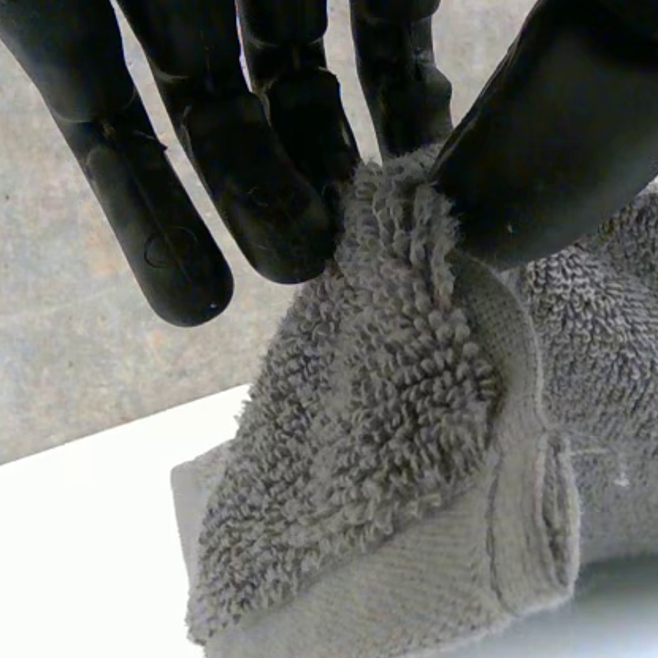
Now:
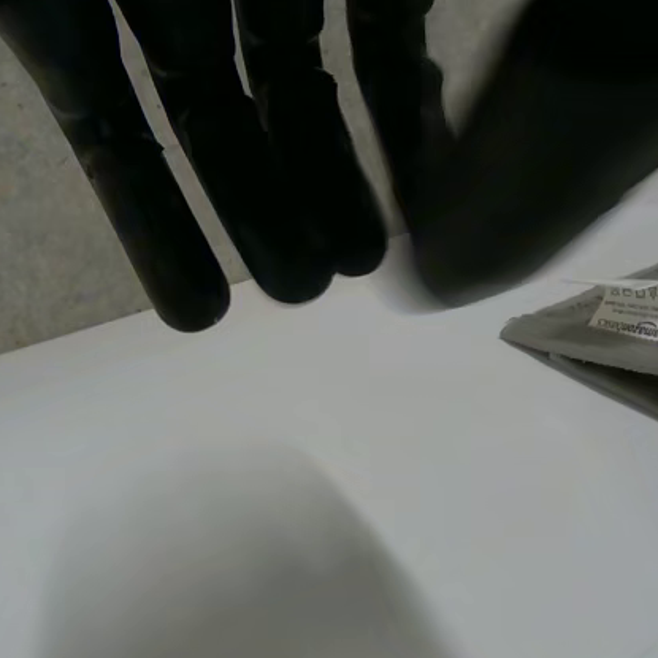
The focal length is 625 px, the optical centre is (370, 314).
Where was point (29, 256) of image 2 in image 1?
[137, 332]
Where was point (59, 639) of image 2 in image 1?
out of view
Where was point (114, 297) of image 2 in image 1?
[216, 371]
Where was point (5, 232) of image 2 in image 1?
[116, 309]
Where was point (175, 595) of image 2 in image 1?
out of view
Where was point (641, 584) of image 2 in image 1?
out of view
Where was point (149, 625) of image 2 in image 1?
out of view
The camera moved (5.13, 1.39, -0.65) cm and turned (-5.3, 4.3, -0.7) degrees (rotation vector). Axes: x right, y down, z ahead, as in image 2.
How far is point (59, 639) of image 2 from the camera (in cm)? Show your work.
In image 1: out of view, so can't triangulate
Depth ≈ 26.9 cm
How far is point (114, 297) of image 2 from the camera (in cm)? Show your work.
In image 1: (216, 371)
Lens distortion: small
Without the rotation = (216, 371) rotated by (5.3, -4.3, 0.7) degrees = (166, 311)
Parallax in x = 166 - 114 = 52 px
Pixels from centre = 166 - 370 = -204 px
Depth = (focal length * move right - pixels from centre * move ahead) / parallax = (625 * 5.13 - (-204) * (-0.65)) / 52 = (3206.25 - 132.6) / 52 = 3073.65 / 52 = 59.1 cm
